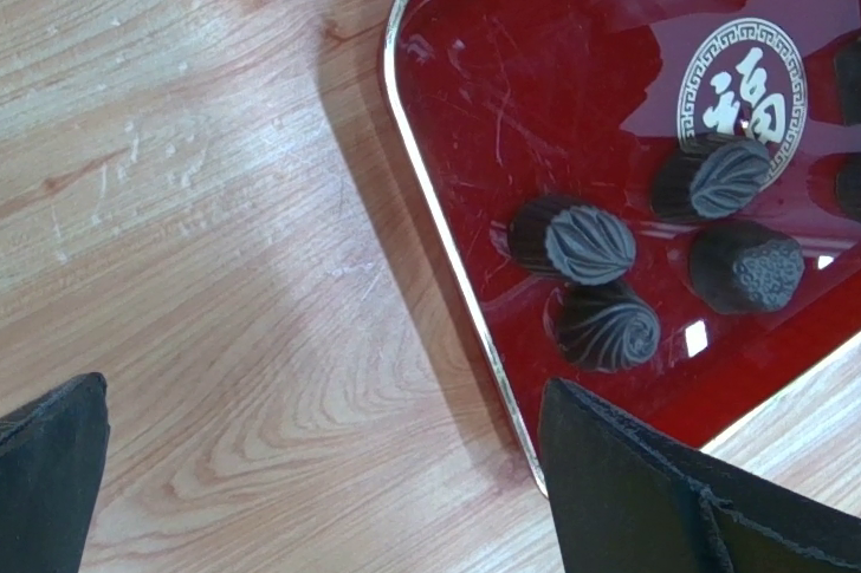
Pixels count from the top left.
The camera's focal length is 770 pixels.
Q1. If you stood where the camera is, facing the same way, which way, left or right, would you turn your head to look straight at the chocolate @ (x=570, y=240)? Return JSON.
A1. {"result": "right"}

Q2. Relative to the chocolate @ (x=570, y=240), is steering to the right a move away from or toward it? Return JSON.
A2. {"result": "toward"}

